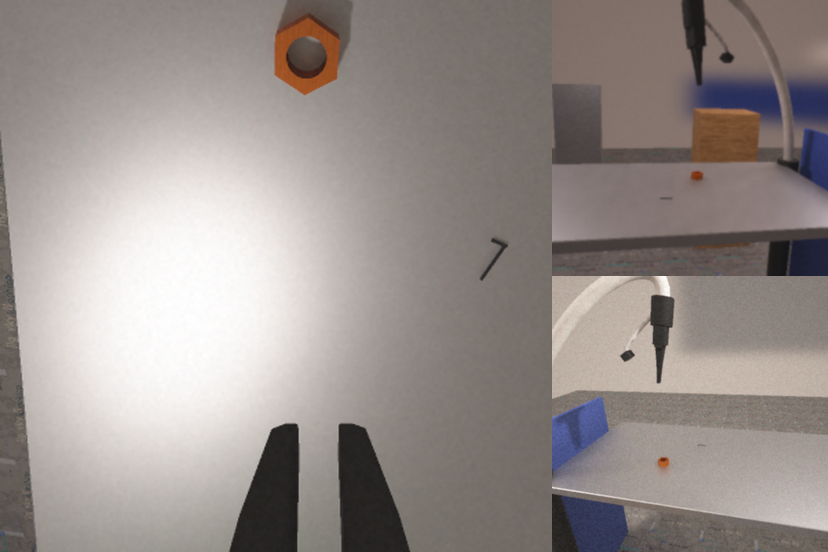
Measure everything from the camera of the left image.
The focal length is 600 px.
Operator: From the camera, how far is the hex key near 496,258, in cm?
Robot: 44.6 cm
Operator: How much distance separates the camera from the nut near 303,76, in cm?
Robot: 37.4 cm
Operator: What depth does the camera see the spot at pixel 398,81 at, in cm?
Robot: 38.6 cm
Operator: If you stretched a string from the nut near 303,76 straight to the hex key near 496,258, how long would it be, in cm?
Robot: 20.0 cm
Operator: how about the spot at pixel 204,276, is it farther than 70 cm from the camera
Robot: No
Operator: Does the spot at pixel 36,295 or the spot at pixel 279,44 sit farther from the camera?
Robot: The spot at pixel 36,295
Operator: How far into the scene is the spot at pixel 414,152, counting from the camera, in cm?
Robot: 41.0 cm
Operator: Which is farther away in this picture, the spot at pixel 460,74 or the spot at pixel 20,328?
Robot: The spot at pixel 20,328
